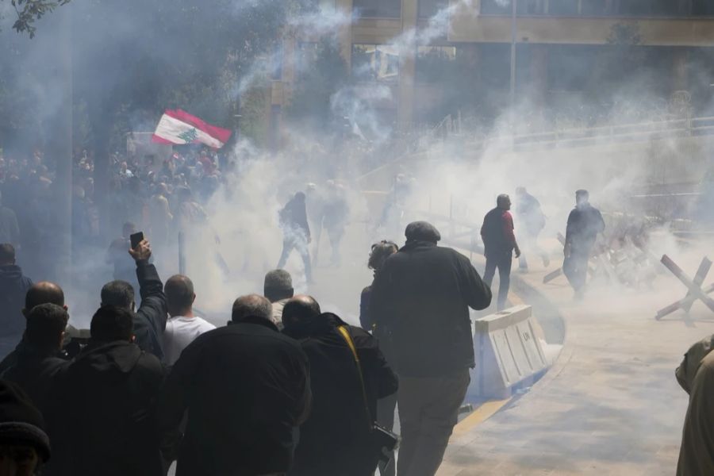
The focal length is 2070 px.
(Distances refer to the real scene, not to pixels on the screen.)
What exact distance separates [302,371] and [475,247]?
34241mm

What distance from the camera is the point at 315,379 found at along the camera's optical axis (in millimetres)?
8802

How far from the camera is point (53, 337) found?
8.20 metres

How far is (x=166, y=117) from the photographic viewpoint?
3665 centimetres

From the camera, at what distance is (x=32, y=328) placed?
26.8ft

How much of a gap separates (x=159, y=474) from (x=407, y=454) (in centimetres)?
400

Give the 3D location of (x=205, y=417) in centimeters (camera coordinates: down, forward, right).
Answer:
(67, 772, -56)

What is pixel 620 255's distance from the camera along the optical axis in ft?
111

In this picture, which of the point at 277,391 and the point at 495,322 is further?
the point at 495,322

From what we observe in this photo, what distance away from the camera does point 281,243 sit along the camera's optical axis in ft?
130

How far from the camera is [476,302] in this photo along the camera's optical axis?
11700 mm

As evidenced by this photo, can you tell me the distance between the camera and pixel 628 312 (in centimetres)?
2748

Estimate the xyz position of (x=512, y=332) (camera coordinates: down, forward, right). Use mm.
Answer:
(881, 19223, 1441)

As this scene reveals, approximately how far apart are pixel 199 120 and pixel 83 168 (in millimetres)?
7678

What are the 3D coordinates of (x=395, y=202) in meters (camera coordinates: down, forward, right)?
(-0.79, 46.48, 0.86)

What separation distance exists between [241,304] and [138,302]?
622 inches

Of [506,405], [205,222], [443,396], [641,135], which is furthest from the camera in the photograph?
[641,135]

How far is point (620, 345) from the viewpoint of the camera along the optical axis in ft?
73.0

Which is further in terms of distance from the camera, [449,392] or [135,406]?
[449,392]

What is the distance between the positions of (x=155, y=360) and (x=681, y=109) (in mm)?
64607

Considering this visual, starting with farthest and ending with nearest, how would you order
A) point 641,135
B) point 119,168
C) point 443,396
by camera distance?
point 641,135 > point 119,168 > point 443,396

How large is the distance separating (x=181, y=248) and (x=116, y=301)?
12.7 meters

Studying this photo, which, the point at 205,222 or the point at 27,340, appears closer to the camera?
the point at 27,340
